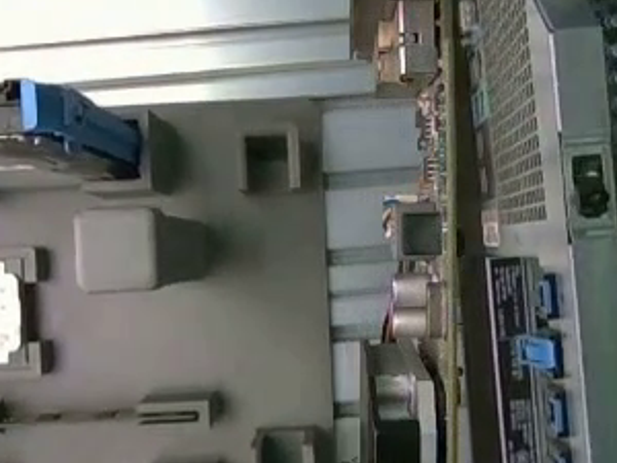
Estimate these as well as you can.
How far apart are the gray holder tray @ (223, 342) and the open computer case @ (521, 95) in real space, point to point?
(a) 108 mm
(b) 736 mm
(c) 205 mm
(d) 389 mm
(c)
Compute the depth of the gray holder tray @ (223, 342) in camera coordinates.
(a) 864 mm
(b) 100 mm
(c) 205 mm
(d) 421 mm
(d)
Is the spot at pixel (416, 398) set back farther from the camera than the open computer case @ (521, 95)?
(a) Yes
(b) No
(b)
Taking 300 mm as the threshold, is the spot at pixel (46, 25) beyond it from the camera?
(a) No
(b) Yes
(b)
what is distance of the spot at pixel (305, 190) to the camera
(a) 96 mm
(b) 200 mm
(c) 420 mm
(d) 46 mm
(c)
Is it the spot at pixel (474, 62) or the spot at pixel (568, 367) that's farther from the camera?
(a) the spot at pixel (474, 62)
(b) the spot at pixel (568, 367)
(a)
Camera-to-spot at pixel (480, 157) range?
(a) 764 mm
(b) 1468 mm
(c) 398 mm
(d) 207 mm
(c)
